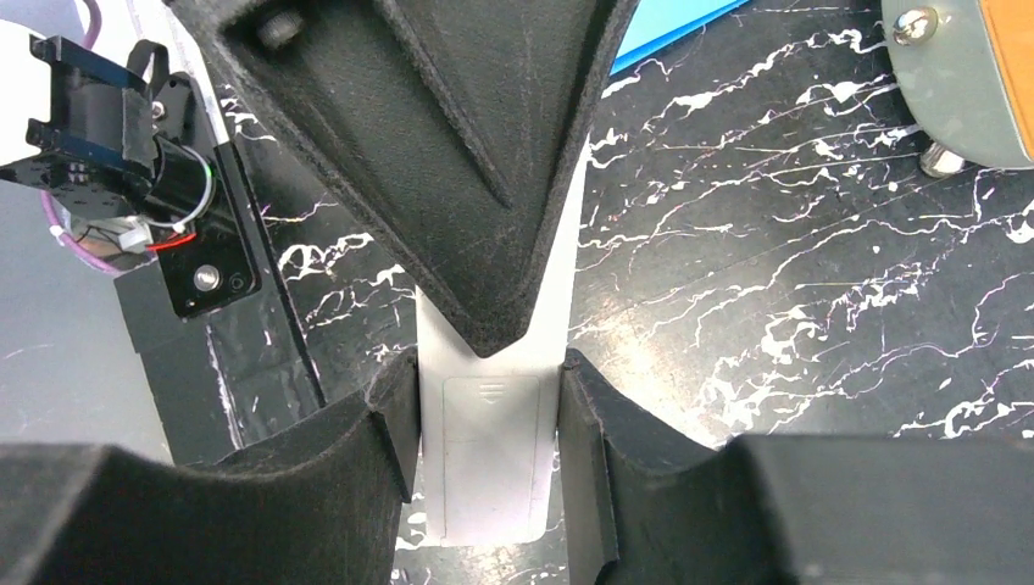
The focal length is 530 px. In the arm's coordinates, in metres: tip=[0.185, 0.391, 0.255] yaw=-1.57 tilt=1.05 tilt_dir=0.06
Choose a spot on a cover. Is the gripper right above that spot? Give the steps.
Cover: at (488, 478)
Spot straight below the gripper: (490, 360)
Gap right in the image: about 0.000 m
Gap up in the image: about -0.032 m
Image right, in the arm's axes = (cos(yaw), sin(yaw)) = (cos(-1.57), sin(-1.57)) = (0.001, -1.000)
Image up, in the arm's axes = (-sin(yaw), cos(yaw)) = (1.000, 0.001)
Move = gap right * image right + gap up * image up = 0.000 * (0.001, -1.000) + (-0.032) * (1.000, 0.001) = (-0.032, 0.000) m
Target = tip + move = (0.185, 0.391) + (-0.032, 0.000) = (0.153, 0.391) m
Distance to move = sqrt((-0.032)^2 + 0.000^2) = 0.032 m
Lined up (within 0.02 m)? 0.032 >= 0.02, so no
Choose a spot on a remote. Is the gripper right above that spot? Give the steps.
Remote: at (562, 288)
Spot straight below the gripper: (490, 360)
Gap right in the image: about 0.020 m
Gap up in the image: about 0.013 m
Image right, in the arm's axes = (cos(yaw), sin(yaw)) = (cos(-1.57), sin(-1.57)) = (0.001, -1.000)
Image up, in the arm's axes = (-sin(yaw), cos(yaw)) = (1.000, 0.001)
Move = gap right * image right + gap up * image up = 0.020 * (0.001, -1.000) + 0.013 * (1.000, 0.001) = (0.013, -0.020) m
Target = tip + move = (0.185, 0.391) + (0.013, -0.020) = (0.198, 0.371) m
Distance to move = sqrt(0.013^2 + (-0.020)^2) = 0.024 m
Lined up (within 0.02 m)? 0.024 >= 0.02, so no
